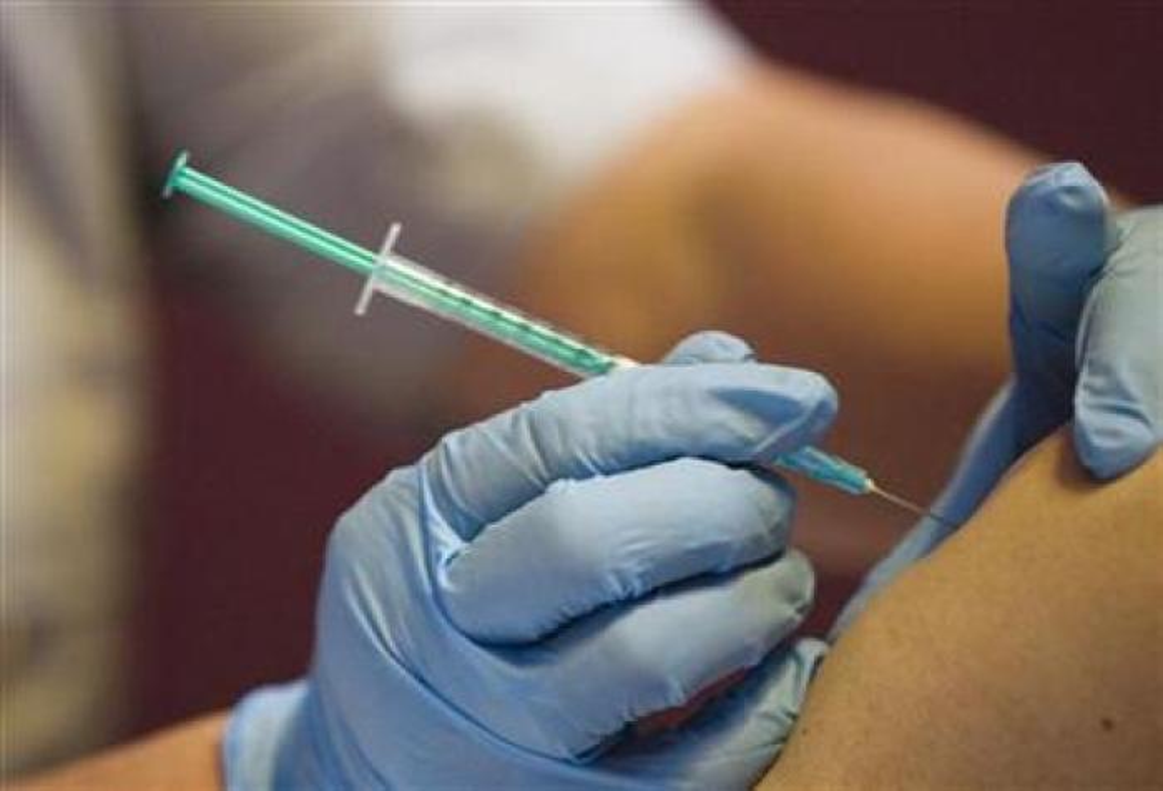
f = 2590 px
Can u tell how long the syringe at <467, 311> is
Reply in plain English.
Probably 0.155 m.

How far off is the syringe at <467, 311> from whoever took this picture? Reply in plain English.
Somewhere near 0.483 m.

